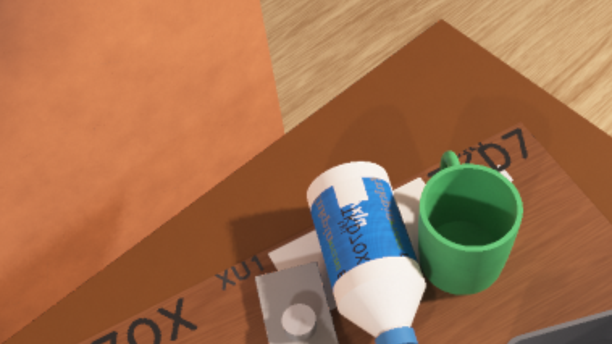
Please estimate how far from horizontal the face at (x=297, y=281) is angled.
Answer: 0 degrees
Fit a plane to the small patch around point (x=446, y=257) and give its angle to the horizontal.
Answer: 89 degrees
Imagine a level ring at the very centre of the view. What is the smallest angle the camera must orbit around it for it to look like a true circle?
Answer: 35 degrees
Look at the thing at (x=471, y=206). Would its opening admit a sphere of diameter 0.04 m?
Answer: yes
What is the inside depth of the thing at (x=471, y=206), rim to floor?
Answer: 0.08 m
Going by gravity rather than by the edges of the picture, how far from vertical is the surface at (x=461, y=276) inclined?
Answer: 3 degrees
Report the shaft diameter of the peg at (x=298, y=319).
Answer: 0.03 m
